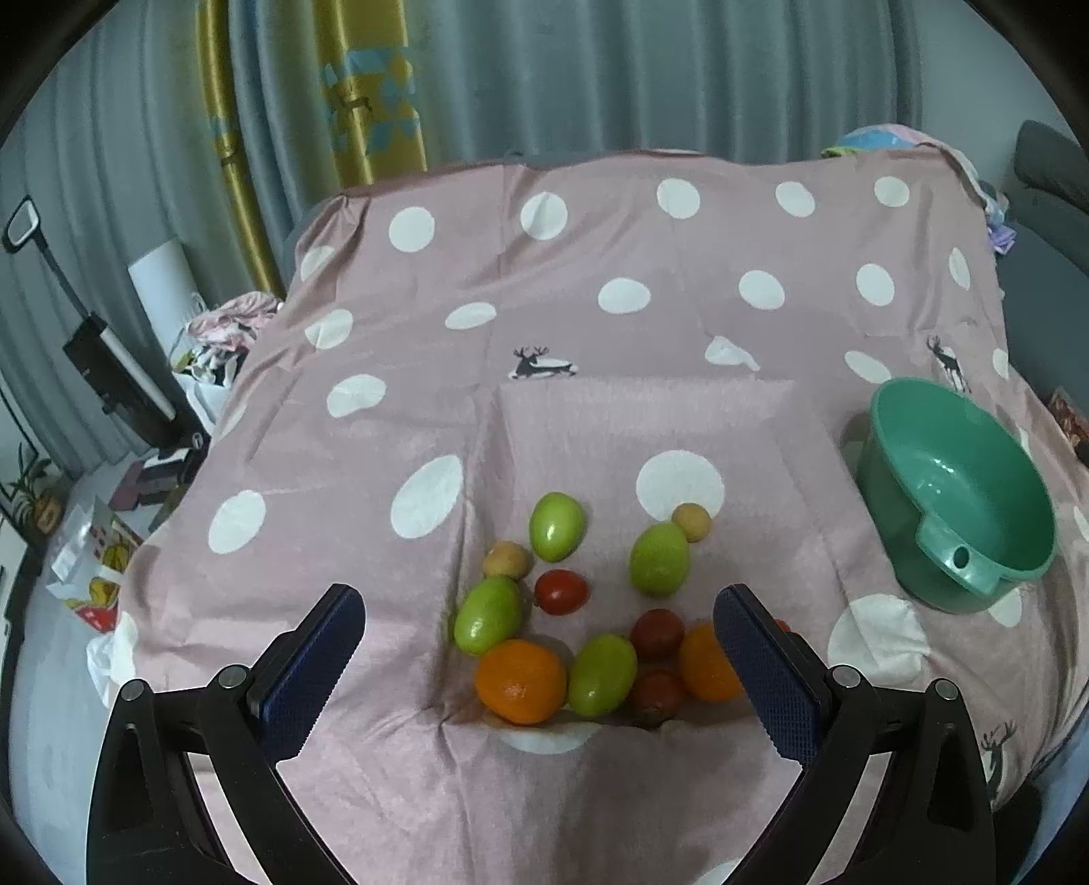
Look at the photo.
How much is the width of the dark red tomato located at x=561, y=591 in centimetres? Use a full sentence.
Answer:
In reality, the dark red tomato located at x=561, y=591 is 3.2 cm wide.
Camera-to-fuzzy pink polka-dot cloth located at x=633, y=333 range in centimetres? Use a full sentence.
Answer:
The camera is separated from the fuzzy pink polka-dot cloth located at x=633, y=333 by 45.7 cm.
